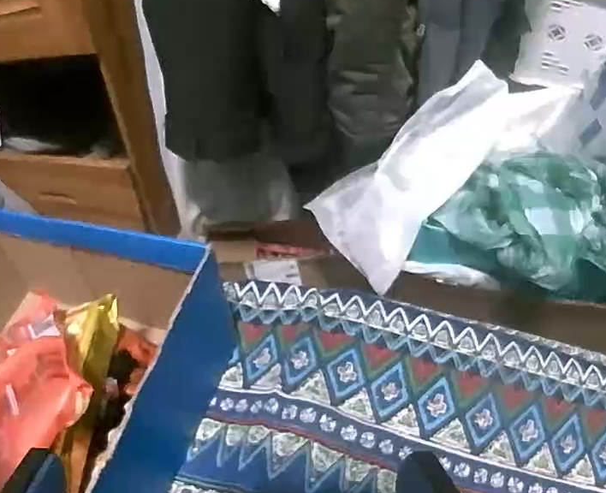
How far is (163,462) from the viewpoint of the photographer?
0.974ft

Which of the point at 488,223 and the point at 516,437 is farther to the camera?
the point at 488,223

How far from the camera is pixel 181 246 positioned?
0.32m

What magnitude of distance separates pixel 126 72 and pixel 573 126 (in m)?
0.61

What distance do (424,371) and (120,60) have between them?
613mm

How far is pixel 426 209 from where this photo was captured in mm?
484

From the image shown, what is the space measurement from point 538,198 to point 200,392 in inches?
12.87

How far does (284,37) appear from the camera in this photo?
0.54 m

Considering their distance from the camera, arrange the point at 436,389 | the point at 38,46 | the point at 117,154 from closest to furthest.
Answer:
the point at 436,389
the point at 38,46
the point at 117,154

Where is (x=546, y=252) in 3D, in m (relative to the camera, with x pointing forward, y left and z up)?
(0.402, -0.200, 0.000)

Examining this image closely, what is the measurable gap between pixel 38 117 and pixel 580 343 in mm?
1058

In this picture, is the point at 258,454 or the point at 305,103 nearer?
the point at 258,454

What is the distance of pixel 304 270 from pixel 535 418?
1.459 ft

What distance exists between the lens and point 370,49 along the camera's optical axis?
47.0 centimetres

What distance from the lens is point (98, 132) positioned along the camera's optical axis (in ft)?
3.54

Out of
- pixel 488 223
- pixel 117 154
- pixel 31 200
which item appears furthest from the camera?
pixel 31 200

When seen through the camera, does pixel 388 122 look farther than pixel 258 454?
Yes

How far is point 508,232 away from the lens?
17.24 inches

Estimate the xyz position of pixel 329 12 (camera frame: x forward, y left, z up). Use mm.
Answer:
(478, -30, 227)

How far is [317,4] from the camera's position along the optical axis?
0.50m

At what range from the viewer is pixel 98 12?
643mm

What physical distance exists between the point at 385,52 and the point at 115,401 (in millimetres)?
381

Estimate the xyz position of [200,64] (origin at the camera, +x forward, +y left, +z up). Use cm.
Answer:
(54.4, 10.5, 20.0)
